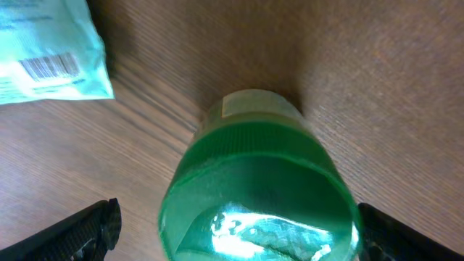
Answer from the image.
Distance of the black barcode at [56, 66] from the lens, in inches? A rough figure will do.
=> 5 in
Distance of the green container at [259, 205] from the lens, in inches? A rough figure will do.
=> 3 in
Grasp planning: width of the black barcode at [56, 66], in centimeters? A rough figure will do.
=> 1 cm
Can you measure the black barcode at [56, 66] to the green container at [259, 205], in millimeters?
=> 123 mm
